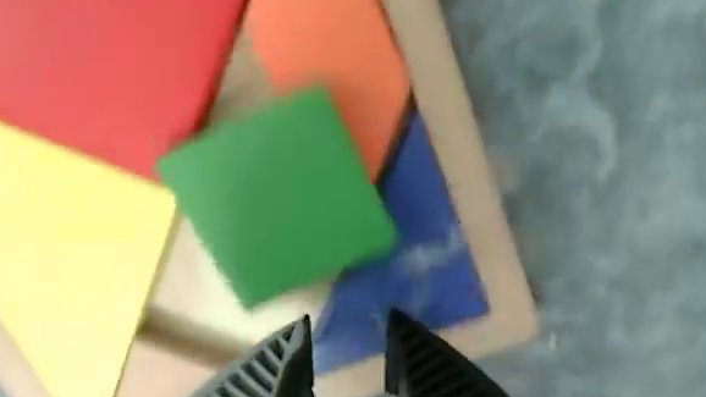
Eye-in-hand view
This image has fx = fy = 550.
Ranking the objects by how close they appear to the image's bottom edge, closest first, does the green square rank above the red triangle located at (101, 55)? -> yes
If you traced a finger across the picture starting from its left side, would it hit the yellow triangle located at (53, 275) after the green square? -> no
From the camera's view, to catch the green square before it topples sideways into the yellow triangle located at (53, 275), put the support on its left or right side? -> left
